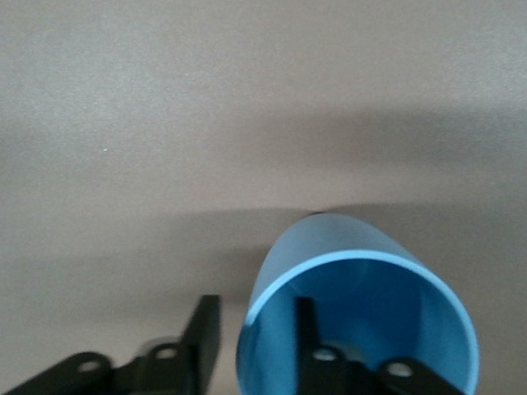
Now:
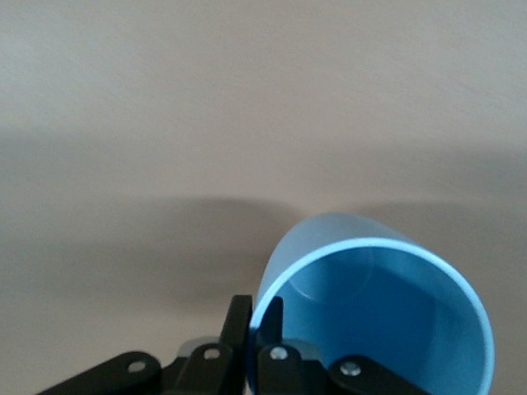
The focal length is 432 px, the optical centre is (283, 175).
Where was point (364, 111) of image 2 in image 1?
out of view
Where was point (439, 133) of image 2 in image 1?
out of view
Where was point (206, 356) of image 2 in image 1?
on the gripper
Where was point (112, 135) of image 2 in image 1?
out of view
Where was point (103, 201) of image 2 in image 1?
out of view
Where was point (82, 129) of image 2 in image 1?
out of view
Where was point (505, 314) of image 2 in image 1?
out of view
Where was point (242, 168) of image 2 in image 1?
out of view
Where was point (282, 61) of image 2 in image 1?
out of view
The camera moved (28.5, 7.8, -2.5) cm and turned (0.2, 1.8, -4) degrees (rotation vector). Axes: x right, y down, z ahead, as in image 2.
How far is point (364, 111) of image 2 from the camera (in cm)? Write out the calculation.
Same point in image 1: out of view, so can't triangulate
Depth ≈ 27.7 cm
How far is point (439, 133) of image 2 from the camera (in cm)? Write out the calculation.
Same point in image 1: out of view, so can't triangulate
Depth ≈ 28.1 cm
